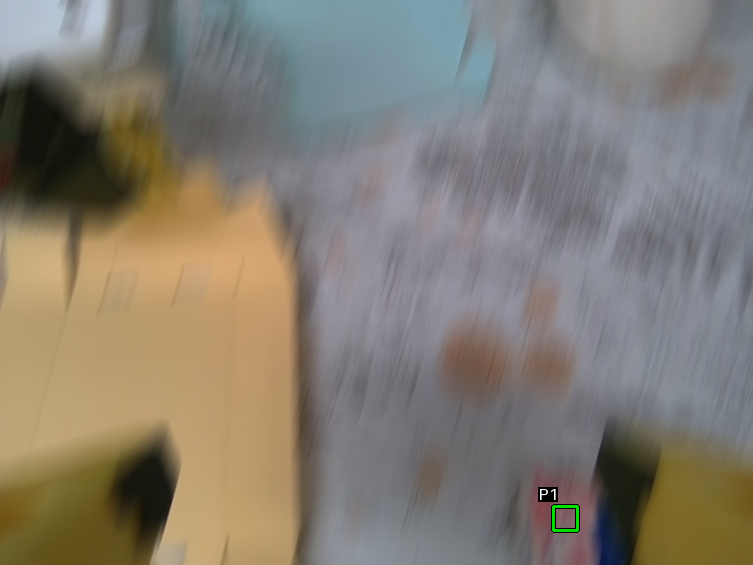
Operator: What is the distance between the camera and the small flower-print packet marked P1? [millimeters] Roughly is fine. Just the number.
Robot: 193
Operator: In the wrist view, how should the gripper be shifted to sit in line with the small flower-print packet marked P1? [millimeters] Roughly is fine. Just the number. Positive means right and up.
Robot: 78, -100
